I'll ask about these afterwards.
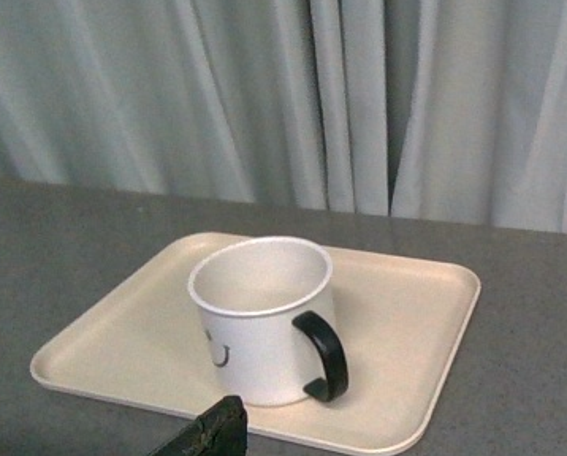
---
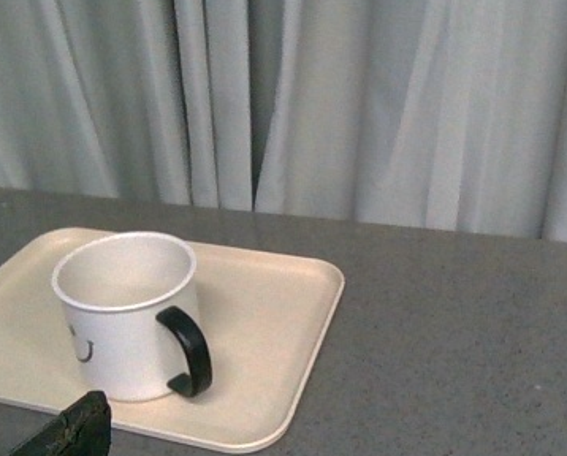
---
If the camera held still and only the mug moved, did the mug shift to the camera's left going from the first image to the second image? Yes
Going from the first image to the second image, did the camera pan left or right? Right
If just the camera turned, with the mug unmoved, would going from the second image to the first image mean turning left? Yes
